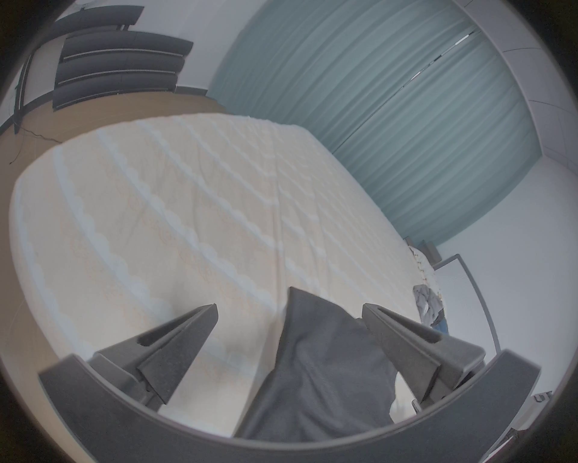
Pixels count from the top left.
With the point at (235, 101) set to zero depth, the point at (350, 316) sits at -45.2 inches.
